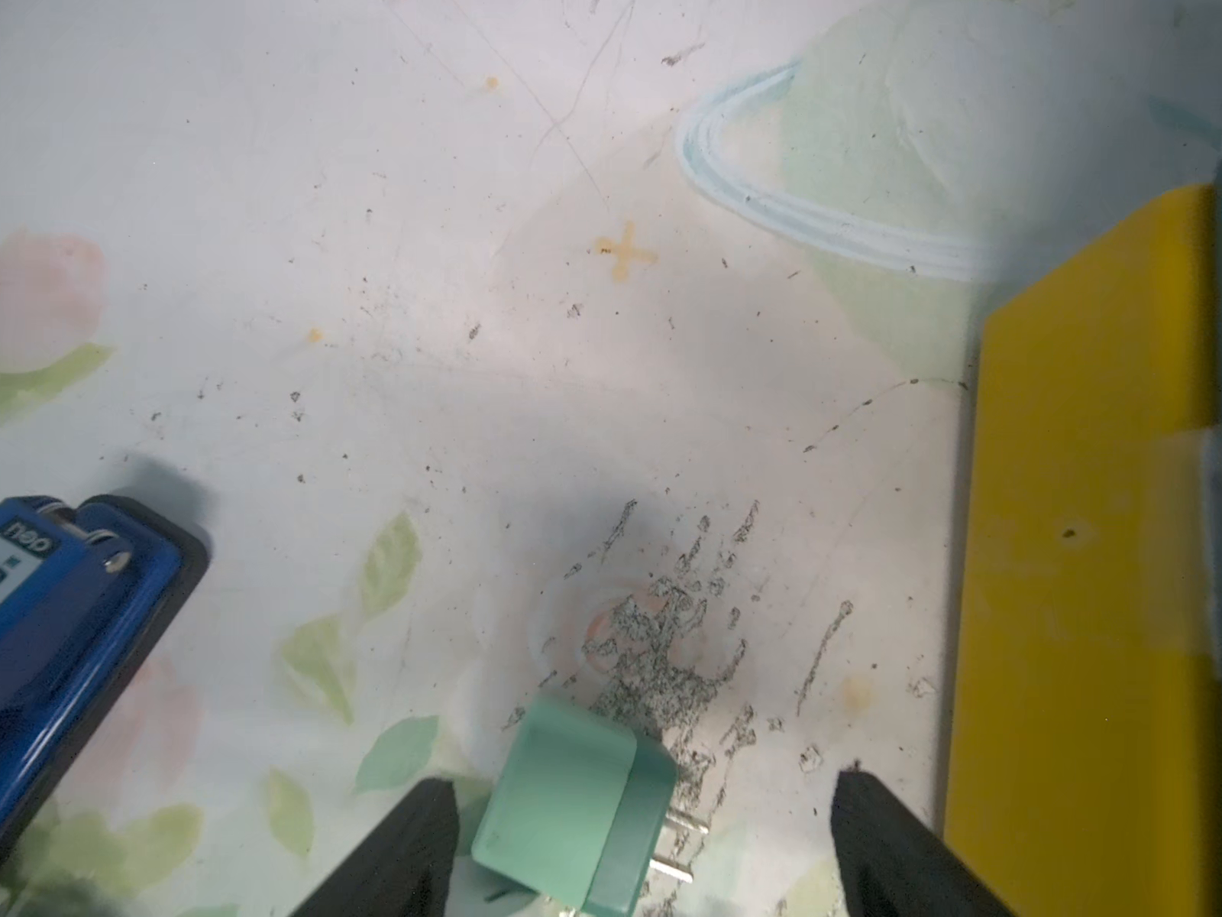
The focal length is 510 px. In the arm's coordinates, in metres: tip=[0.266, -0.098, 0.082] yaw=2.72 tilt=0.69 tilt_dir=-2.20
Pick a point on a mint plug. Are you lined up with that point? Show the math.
Mint plug: pixel (570, 801)
Where the gripper would land if lowered straight down: (606, 704)
Gap right in the image: about -0.012 m
Gap up in the image: about -0.018 m
Image right, in the arm's axes = (cos(yaw), sin(yaw)) = (cos(2.72), sin(2.72)) = (-0.912, 0.409)
Image up, in the arm's axes = (-sin(yaw), cos(yaw)) = (-0.409, -0.912)
Move = gap right * image right + gap up * image up = -0.012 * (-0.912, 0.409) + (-0.018) * (-0.409, -0.912) = (0.018, 0.012) m
Target = tip + move = (0.266, -0.098) + (0.018, 0.012) = (0.284, -0.086) m
Length of the move = sqrt(0.018^2 + 0.012^2) = 0.022 m
Lined up (within 0.02 m)? 0.022 >= 0.02, so no
